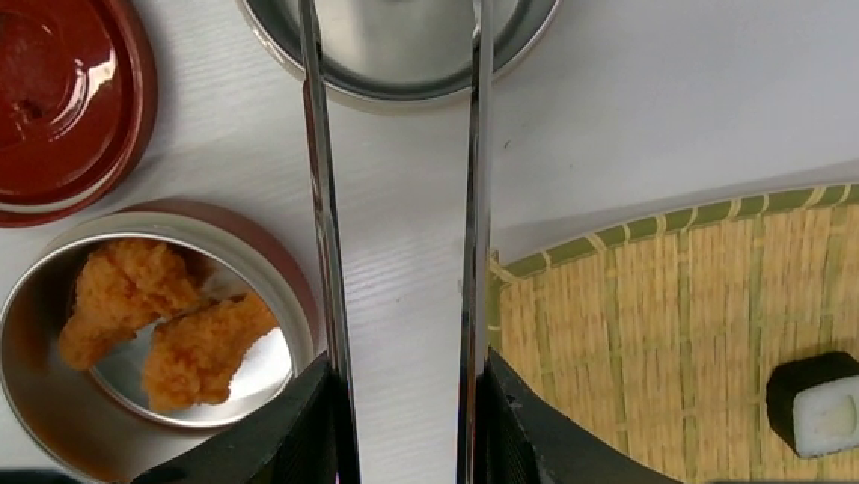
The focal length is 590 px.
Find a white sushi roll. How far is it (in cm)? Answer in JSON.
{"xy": [825, 398], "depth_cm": 26.6}
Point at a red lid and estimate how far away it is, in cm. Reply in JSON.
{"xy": [48, 59], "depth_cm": 22.4}
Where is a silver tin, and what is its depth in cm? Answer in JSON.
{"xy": [397, 17], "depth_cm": 23.1}
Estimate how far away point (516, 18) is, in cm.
23.0
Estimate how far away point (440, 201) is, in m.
0.257
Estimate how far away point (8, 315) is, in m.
0.207
